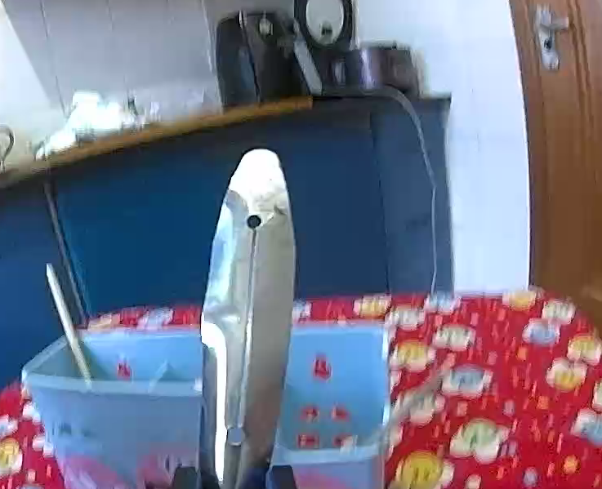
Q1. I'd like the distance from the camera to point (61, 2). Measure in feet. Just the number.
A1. 3.8

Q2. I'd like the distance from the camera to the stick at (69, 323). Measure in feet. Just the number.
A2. 0.9

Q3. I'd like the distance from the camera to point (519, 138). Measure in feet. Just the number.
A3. 4.7

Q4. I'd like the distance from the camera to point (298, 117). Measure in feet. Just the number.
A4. 3.7

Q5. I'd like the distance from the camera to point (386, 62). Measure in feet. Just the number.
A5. 4.7

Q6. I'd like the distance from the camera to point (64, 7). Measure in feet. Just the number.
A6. 3.8

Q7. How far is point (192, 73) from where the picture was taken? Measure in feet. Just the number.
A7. 4.9

